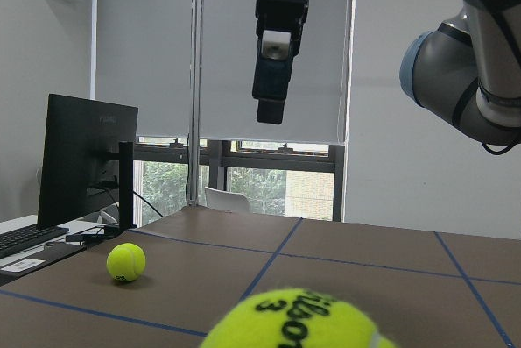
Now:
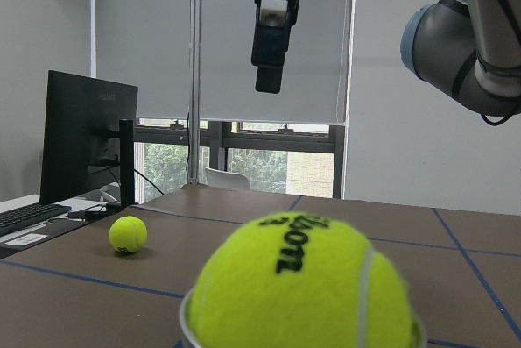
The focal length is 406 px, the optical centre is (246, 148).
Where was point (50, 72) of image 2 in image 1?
[50, 95]
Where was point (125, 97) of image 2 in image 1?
[125, 118]
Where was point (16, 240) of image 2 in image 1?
[12, 266]
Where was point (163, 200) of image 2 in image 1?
[162, 223]
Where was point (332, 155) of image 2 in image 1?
[331, 174]
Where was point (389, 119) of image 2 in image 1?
[388, 139]
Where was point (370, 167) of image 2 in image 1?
[370, 188]
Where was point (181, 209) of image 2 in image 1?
[180, 233]
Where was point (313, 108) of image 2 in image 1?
[313, 127]
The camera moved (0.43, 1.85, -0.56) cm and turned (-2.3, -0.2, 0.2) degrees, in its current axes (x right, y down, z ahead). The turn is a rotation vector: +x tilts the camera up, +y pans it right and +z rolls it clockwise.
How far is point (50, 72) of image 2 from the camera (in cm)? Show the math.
In image 1: (50, 95)
Lens distortion: small
Without the rotation = (50, 95) rotated by (2.3, 0.2, -0.2) degrees = (50, 79)
Disparity in y = 79 - 72 = 7 px, too small to triangulate
Estimated depth ~ 93.3 cm
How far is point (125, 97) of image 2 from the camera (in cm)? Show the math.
In image 1: (125, 118)
Lens distortion: small
Without the rotation = (125, 118) rotated by (2.3, 0.2, -0.2) degrees = (126, 102)
Disparity in y = 102 - 97 = 5 px, too small to triangulate
Estimated depth ~ 131.6 cm
